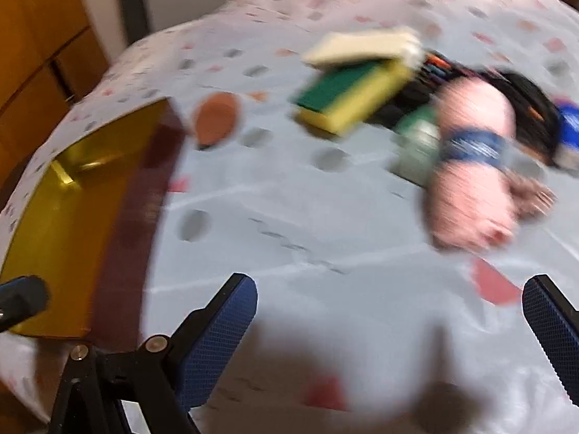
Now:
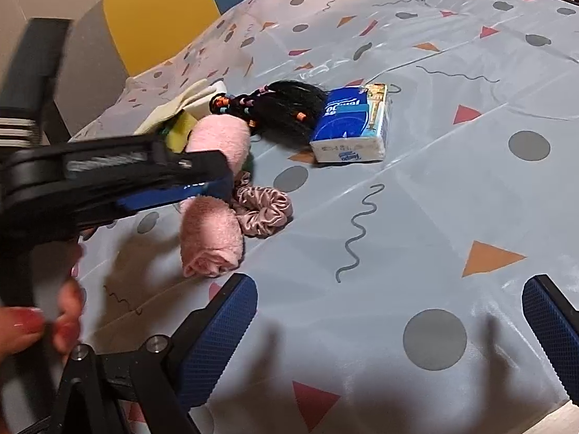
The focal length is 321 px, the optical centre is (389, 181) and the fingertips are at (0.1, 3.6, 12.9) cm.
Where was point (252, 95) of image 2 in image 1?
[481, 72]
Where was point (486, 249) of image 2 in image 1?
out of view
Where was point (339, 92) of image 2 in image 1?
[567, 105]
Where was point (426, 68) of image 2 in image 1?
out of view
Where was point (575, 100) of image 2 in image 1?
out of view
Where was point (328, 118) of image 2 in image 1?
[573, 129]
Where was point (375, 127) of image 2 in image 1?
out of view
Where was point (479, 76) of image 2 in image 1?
out of view
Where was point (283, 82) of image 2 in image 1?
[517, 74]
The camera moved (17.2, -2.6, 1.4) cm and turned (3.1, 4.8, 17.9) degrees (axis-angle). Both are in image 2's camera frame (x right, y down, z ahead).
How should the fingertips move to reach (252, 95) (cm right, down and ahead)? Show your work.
Match in image 1: (481, 72)
Lens distortion: too large to triangulate
Depth by eye ≈ 29.8 cm
Right of the camera ≈ -14.0 cm
Down from the camera ≈ -8.9 cm
From the fingertips = (right, down, depth) - fingertips = (-14.0, -8.9, 29.8) - (0.1, 3.6, 12.9) = (-14.1, -12.5, 16.9) cm
Between the fingers? no
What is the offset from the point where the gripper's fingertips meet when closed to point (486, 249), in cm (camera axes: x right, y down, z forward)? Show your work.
Match in image 1: out of view, so can't triangulate
Depth by eye ≈ 17.0 cm
Right of the camera ≈ 5.5 cm
Down from the camera ≈ 3.8 cm
From the fingertips = (right, down, depth) - fingertips = (5.5, 3.8, 17.0) - (0.1, 3.6, 12.9) = (5.4, 0.2, 4.1) cm
Between the fingers? no
